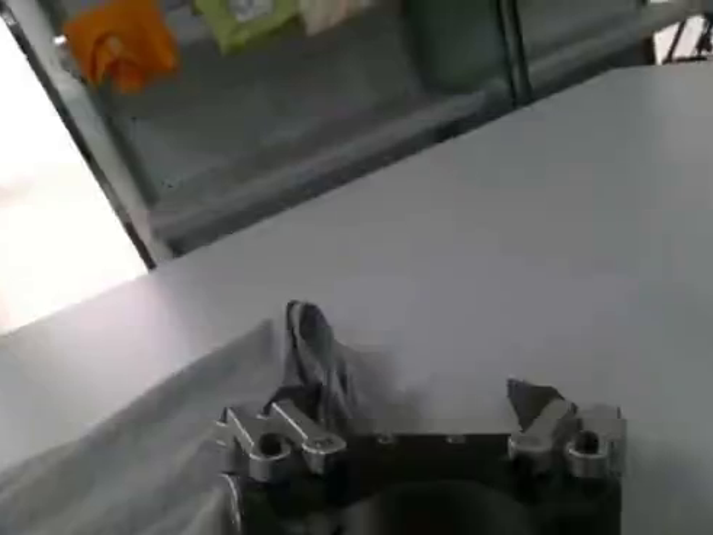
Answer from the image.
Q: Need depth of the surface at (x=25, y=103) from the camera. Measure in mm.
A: 1433 mm
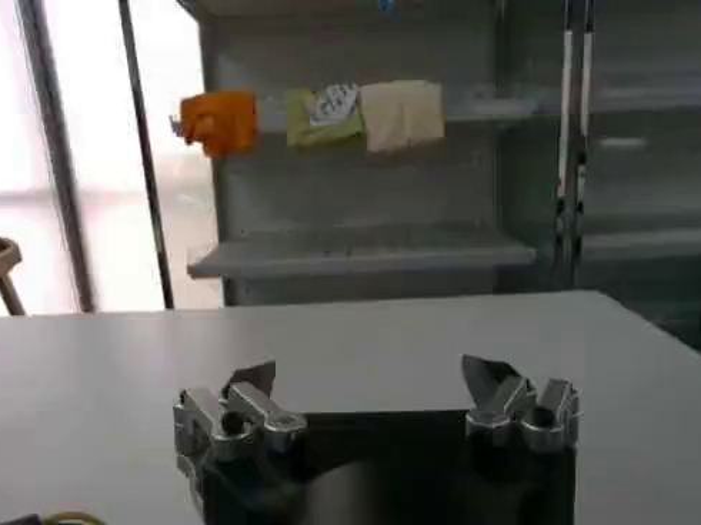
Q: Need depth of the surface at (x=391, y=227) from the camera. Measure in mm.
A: 1522 mm
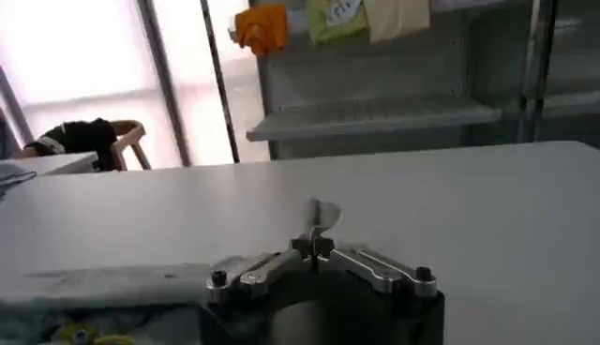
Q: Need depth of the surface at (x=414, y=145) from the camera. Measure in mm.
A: 1454 mm
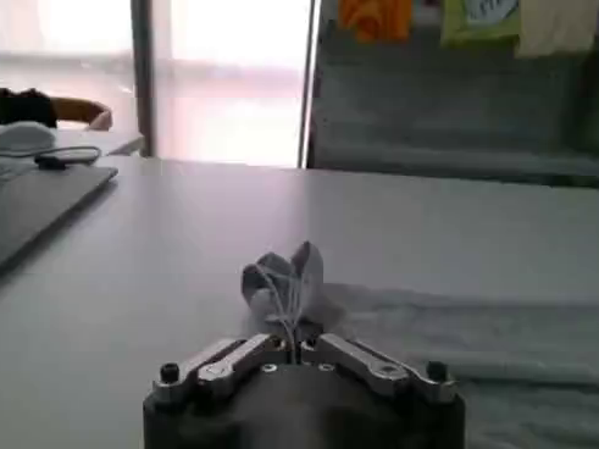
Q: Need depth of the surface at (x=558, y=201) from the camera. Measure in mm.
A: 572 mm
